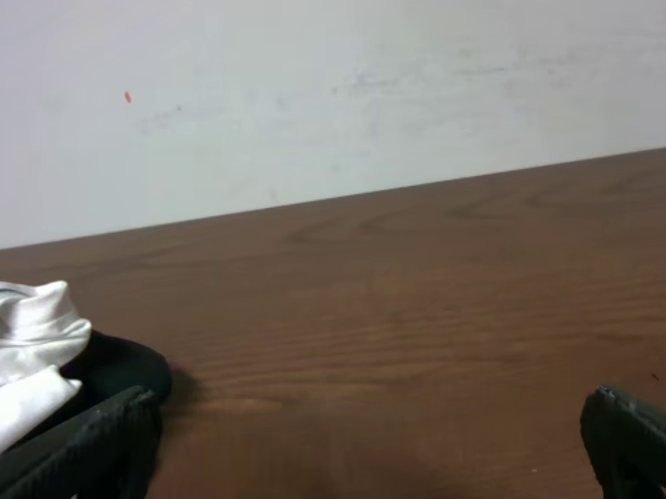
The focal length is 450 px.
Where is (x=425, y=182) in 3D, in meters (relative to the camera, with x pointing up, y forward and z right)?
(0.093, 0.616, 0.128)

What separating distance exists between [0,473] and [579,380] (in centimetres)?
32.0

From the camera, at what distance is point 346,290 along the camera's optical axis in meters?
0.432

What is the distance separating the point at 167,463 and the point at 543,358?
0.267 meters

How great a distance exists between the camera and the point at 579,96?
566mm

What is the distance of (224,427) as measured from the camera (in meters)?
0.315

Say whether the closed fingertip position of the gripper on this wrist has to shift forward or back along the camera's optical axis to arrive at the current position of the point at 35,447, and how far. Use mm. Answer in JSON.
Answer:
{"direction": "back", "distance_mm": 26}

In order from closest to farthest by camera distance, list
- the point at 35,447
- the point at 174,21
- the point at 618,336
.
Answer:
the point at 35,447 < the point at 618,336 < the point at 174,21

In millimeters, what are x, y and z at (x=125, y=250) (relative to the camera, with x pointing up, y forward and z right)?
(-1, 584, -256)

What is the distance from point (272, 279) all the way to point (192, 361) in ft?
0.399

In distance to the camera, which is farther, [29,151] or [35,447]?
[29,151]

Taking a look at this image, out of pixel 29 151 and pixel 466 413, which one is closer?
pixel 466 413

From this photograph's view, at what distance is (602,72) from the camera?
0.552m

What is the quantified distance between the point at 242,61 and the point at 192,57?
2.22 inches

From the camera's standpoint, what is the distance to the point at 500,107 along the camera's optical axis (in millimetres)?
569

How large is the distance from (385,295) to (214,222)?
0.297 meters

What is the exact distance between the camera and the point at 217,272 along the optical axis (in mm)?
500

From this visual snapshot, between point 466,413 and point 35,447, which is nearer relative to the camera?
point 35,447

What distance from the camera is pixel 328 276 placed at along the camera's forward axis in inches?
17.97

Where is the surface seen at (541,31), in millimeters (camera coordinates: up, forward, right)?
(268, 527, 255)

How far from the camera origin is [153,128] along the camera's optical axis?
1.880 ft

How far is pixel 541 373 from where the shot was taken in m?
0.306

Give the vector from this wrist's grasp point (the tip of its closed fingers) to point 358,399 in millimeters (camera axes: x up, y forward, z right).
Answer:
(-71, 220, 11)

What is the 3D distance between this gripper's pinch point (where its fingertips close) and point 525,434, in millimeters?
220

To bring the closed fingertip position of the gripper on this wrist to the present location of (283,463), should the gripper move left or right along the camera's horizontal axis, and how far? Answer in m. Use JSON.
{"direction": "left", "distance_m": 0.038}

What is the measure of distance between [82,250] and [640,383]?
621mm

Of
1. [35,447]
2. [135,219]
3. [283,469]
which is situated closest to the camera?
[35,447]
